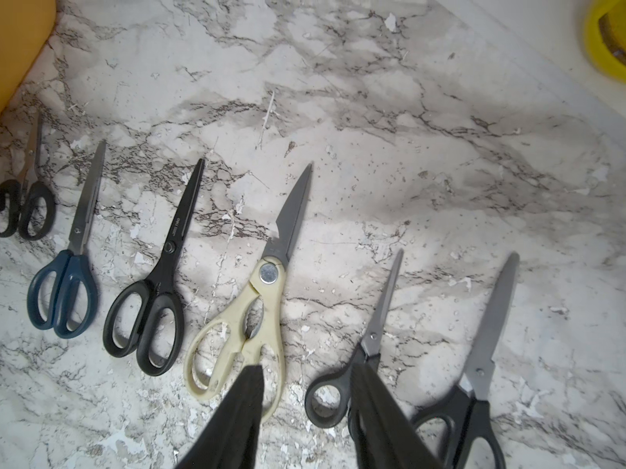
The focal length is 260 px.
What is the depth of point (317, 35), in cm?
21.4
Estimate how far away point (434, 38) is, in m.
0.200
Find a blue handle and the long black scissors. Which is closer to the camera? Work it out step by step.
Blue handle: pixel (77, 274), depth ≈ 23.5 cm
Long black scissors: pixel (463, 409), depth ≈ 18.2 cm
Compare the depths: 18.2 < 23.5
Closer to the camera: long black scissors
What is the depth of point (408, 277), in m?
0.198
